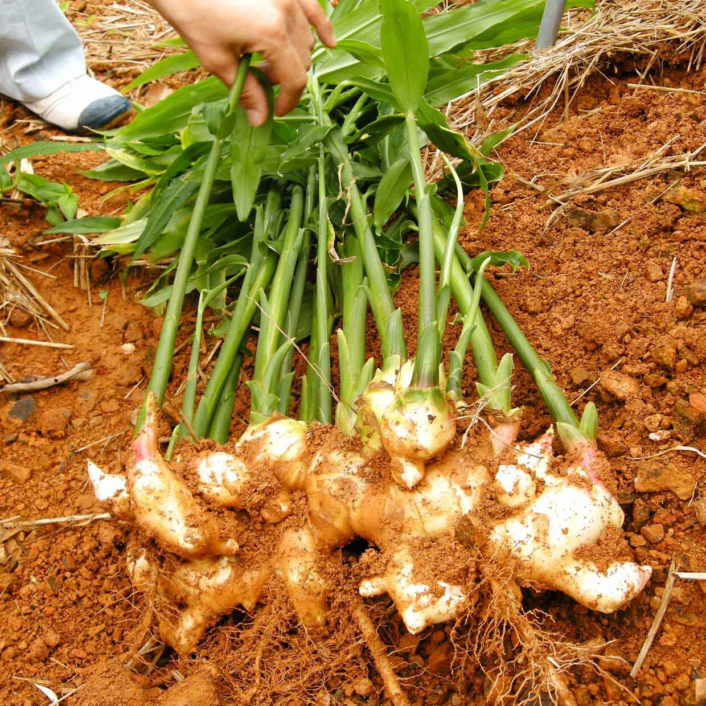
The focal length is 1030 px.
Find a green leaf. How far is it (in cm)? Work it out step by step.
Location: (249, 155)
Endpoints: (240, 219), (265, 79)
Apparent size = √((265 − 240)² + (219 − 79)²) = 142 px
Real size ≈ 11.6 cm
Distance = focal length × real size ÷ apparent size = 1030 × 11.6 ÷ 142 = 84.1 cm
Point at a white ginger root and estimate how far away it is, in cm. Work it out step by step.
Location: (384, 524)
Endpoints: (100, 486), (647, 567)
Apparent size = √((647 − 100)² + (567 − 486)²) = 553 px
Real size ≈ 37.8 cm
Distance = focal length × real size ÷ apparent size = 1030 × 37.8 ÷ 553 = 70.4 cm
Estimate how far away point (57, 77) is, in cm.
118.4
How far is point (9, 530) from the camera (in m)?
0.821
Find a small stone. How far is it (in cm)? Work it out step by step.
Location: (664, 480)
Endpoints: (637, 474), (693, 485)
Apparent size = √((693 − 637)² + (485 − 474)²) = 57 px
Real size ≈ 4.0 cm
Distance = focal length × real size ÷ apparent size = 1030 × 4.0 ÷ 57 = 72.3 cm
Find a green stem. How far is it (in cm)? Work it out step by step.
Location: (185, 263)
Endpoints: (138, 430), (242, 57)
Apparent size = √((242 − 138)² + (430 − 57)²) = 387 px
Real size ≈ 29.3 cm
Distance = focal length × real size ÷ apparent size = 1030 × 29.3 ÷ 387 = 78.0 cm
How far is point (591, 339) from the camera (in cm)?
81.8
